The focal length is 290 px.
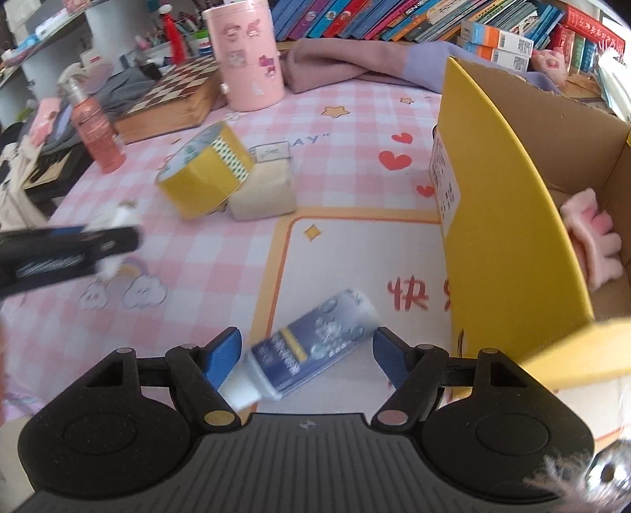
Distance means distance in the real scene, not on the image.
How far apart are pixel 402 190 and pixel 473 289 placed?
0.431 feet

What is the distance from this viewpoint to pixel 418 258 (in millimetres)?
207

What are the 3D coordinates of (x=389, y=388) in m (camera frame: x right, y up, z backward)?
(0.050, -0.074, -0.159)

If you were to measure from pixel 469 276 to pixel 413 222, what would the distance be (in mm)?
86

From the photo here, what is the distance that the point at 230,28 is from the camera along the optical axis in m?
0.270

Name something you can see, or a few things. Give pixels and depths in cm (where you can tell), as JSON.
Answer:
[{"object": "yellow cardboard box", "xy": [501, 221], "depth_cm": 11.2}, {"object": "white cap", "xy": [240, 389]}]

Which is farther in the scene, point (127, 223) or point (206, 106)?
point (206, 106)

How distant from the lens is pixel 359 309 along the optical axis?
0.153 metres

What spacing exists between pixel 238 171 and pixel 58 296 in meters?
0.230

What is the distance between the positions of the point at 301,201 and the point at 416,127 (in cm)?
18.6

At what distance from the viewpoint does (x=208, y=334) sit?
0.191m

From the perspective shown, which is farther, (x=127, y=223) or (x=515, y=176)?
(x=127, y=223)

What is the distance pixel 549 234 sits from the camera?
0.073m

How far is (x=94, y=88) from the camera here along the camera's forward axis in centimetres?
44.2

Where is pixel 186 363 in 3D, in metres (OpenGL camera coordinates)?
(-0.035, -0.030, -0.078)

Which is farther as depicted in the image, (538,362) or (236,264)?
(236,264)

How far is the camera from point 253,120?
0.353 meters

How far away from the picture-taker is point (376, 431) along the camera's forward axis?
5.2 centimetres
